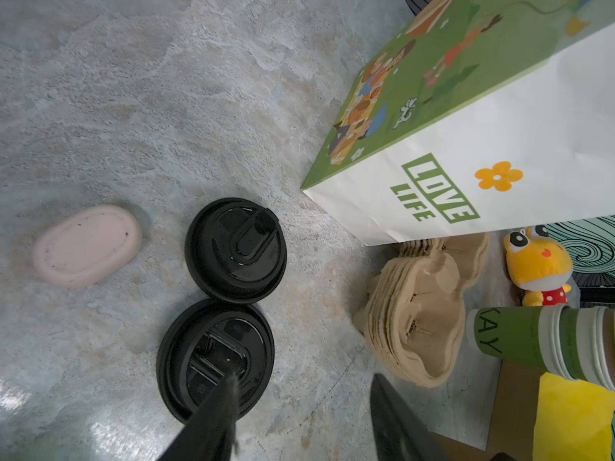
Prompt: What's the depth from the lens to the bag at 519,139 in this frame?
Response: approx. 149 millimeters

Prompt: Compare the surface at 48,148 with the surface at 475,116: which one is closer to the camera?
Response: the surface at 475,116

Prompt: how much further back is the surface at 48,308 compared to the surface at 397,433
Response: approx. 96 millimeters

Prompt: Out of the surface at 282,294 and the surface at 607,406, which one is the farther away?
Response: the surface at 607,406

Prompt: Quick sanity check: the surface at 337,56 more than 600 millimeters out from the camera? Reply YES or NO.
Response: NO

